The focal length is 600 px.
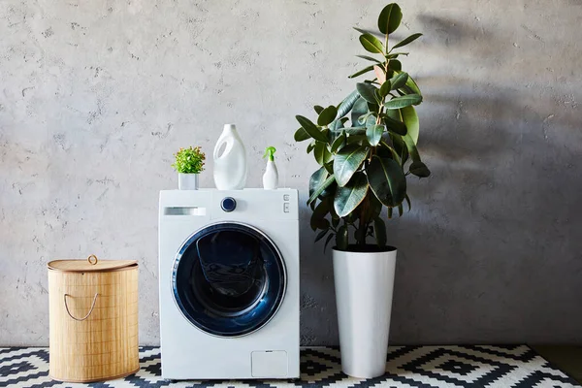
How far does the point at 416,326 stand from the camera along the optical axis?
3.08m

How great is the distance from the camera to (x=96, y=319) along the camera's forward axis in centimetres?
252

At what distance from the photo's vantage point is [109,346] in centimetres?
255

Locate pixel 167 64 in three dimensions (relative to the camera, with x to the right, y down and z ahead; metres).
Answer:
(-0.62, -0.65, 3.01)

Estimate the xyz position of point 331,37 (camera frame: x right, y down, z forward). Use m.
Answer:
(0.20, -0.79, 3.01)

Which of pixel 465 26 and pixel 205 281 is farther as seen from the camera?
pixel 465 26

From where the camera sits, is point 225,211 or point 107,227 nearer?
point 225,211

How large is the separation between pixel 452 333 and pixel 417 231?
0.56 meters

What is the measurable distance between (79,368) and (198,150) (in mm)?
1051

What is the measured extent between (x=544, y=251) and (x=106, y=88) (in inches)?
94.0

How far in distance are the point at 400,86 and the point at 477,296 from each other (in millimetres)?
1243

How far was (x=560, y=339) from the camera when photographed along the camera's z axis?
3102mm

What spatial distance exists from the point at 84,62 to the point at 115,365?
149cm

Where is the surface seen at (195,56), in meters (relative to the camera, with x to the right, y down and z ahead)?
(-0.48, -0.69, 3.01)

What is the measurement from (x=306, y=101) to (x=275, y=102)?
152 millimetres

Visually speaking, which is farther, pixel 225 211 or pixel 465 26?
pixel 465 26

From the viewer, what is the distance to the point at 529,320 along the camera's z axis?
3.09m

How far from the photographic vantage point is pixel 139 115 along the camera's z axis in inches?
119

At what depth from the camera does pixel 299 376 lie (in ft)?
8.23

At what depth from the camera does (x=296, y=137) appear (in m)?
2.75

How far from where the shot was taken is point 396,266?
10.1 feet
